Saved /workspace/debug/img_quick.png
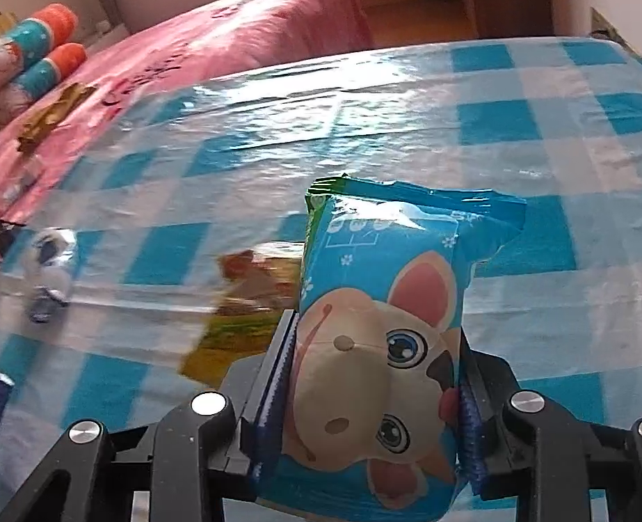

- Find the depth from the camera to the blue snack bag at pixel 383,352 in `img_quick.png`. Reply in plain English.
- Along the camera's viewing axis, the blue snack bag at pixel 383,352 in `img_quick.png` is 0.091 m out.
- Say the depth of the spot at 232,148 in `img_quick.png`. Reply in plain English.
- The spot at 232,148 in `img_quick.png` sits 0.352 m from the camera.
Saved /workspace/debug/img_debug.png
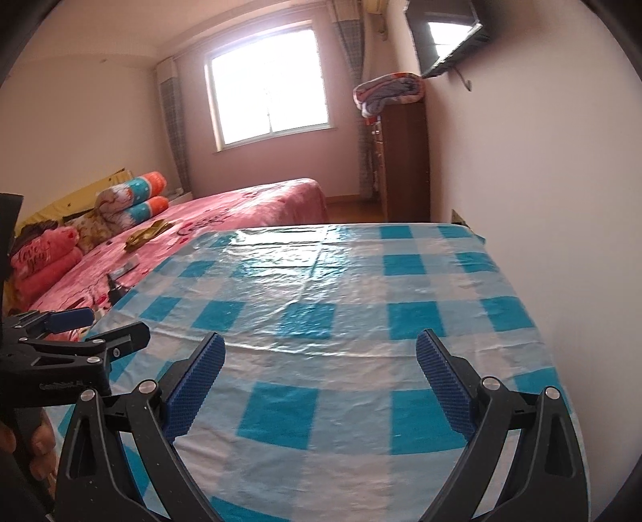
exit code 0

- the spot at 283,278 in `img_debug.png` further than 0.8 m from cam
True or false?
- False.
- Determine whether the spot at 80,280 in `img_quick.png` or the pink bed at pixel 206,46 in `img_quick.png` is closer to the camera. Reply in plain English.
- Of the spot at 80,280 in `img_quick.png` and the pink bed at pixel 206,46 in `img_quick.png`, the shallower in depth is the spot at 80,280 in `img_quick.png`.
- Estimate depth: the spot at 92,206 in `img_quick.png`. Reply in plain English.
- Judging by eye, the spot at 92,206 in `img_quick.png` is 0.367 m from the camera.
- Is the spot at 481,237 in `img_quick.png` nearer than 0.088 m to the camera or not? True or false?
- False.
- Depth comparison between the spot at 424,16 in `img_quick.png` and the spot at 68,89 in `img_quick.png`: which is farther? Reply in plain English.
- Of the spot at 424,16 in `img_quick.png` and the spot at 68,89 in `img_quick.png`, the more distant from the viewpoint is the spot at 424,16 in `img_quick.png`.
